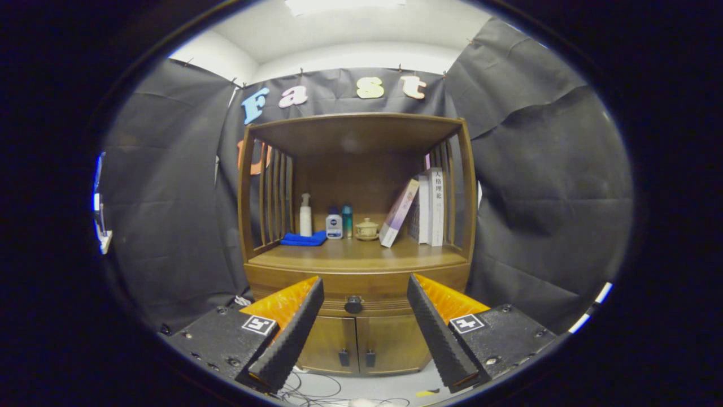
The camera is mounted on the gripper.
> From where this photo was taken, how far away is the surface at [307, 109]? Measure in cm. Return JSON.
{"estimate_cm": 109.8}
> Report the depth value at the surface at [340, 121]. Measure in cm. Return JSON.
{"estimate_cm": 39.6}
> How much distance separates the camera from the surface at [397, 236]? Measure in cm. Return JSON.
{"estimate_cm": 70.5}
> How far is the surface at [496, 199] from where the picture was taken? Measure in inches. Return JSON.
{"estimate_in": 31.9}
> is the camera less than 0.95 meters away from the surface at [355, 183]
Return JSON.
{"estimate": true}
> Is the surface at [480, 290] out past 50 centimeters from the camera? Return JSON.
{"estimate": true}
